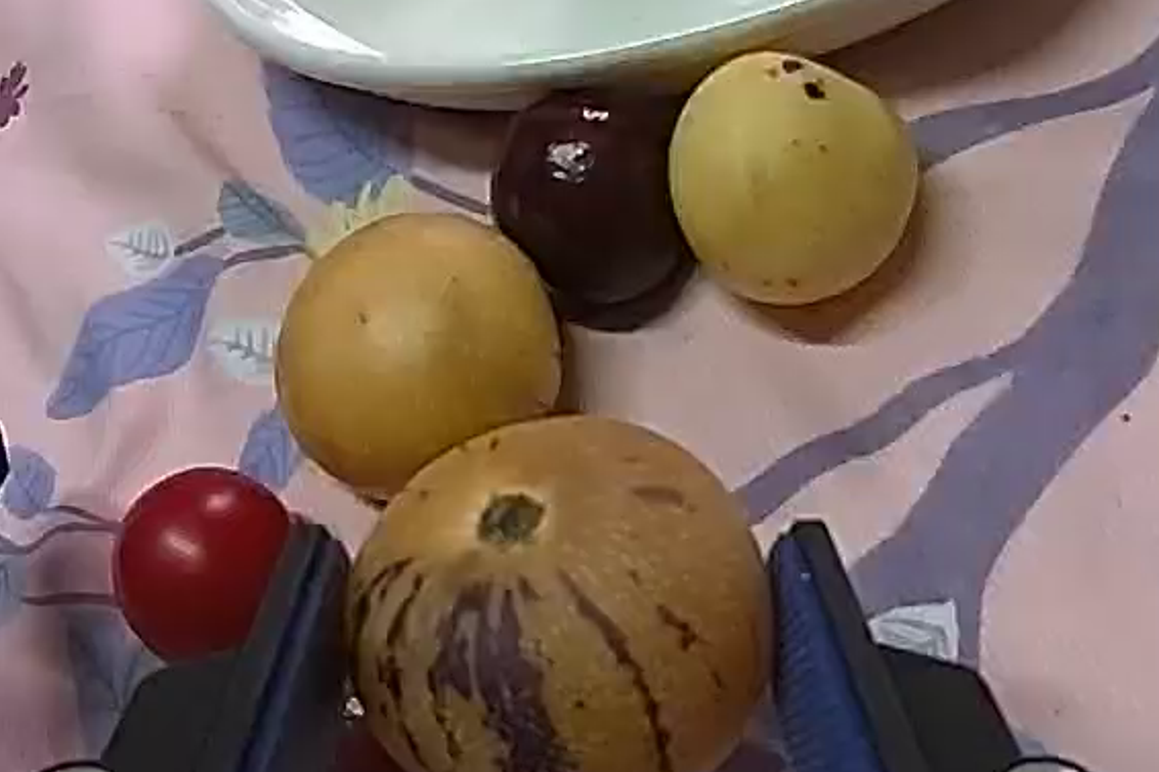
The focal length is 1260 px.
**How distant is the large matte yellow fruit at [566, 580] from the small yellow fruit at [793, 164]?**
About 3.4 inches.

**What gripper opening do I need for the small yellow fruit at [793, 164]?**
Around 1.5 inches across.

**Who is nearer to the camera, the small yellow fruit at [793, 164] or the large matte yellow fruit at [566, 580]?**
Should be the large matte yellow fruit.

